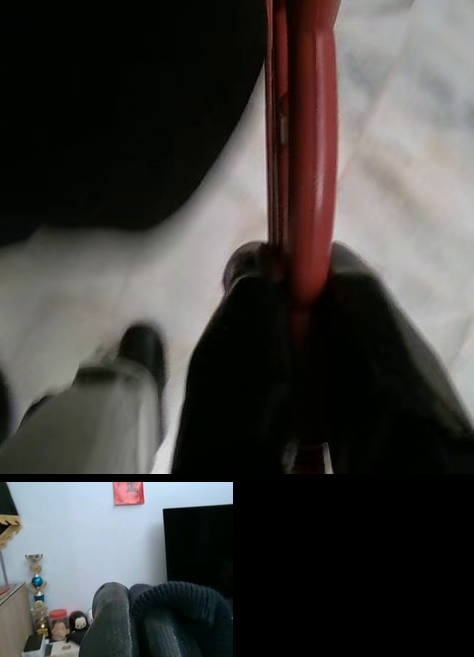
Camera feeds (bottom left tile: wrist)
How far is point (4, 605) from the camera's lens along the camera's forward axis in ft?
2.874

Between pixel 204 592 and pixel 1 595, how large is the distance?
3.430 ft

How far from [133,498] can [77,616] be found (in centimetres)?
79.2

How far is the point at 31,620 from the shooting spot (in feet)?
4.065

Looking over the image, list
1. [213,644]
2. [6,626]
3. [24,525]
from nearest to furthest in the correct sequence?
[213,644]
[6,626]
[24,525]

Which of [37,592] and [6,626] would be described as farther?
[37,592]

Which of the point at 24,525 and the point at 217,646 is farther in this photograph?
the point at 24,525

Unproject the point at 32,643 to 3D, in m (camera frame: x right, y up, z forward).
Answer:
(-0.402, -0.356, 1.031)

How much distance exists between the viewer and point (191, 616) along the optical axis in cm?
6.5

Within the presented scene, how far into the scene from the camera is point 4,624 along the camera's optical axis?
2.775 feet

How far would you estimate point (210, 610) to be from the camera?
6.5cm

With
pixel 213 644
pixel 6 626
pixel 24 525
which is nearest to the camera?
pixel 213 644

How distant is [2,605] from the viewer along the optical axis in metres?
0.853

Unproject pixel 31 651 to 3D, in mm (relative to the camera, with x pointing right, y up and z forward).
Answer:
(-376, -359, 943)

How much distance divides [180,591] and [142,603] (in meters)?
0.012

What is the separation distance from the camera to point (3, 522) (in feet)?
4.044

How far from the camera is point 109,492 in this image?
131.8cm

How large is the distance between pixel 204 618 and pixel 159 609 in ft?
0.044

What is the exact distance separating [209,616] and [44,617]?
49.65 inches

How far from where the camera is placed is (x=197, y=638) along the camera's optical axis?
2.56 inches

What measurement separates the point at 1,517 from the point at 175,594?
136.9cm

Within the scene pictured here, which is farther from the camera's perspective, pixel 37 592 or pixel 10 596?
pixel 37 592

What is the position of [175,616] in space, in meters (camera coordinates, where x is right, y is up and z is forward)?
(0.018, -0.014, 0.065)
